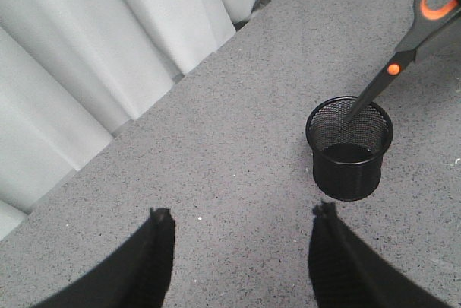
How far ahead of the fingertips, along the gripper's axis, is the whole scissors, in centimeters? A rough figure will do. Approximately 21 cm.
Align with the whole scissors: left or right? Looks like right.
